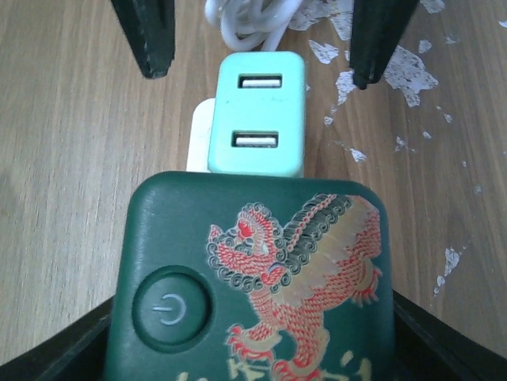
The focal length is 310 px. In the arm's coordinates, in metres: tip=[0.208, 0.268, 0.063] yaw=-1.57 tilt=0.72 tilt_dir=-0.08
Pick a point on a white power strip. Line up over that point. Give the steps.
White power strip: pixel (203, 113)
Going straight down, the gripper lands at: (256, 298)
Offset right in the image ≈ -0.021 m
Offset up in the image ≈ 0.075 m
Image right, in the arm's axes = (cos(yaw), sin(yaw)) = (cos(-1.57), sin(-1.57)) = (0.001, -1.000)
Image up, in the arm's axes = (-sin(yaw), cos(yaw)) = (1.000, 0.001)
Move = offset right × image right + offset up × image up = -0.021 × (0.001, -1.000) + 0.075 × (1.000, 0.001) = (0.075, 0.021) m
Target = tip + move = (0.208, 0.268) + (0.075, 0.021) = (0.283, 0.289) m
Distance to move = √(0.075² + 0.021²) = 0.078 m
Already lined up (within 0.02 m)? 0.078 ≥ 0.02, so no
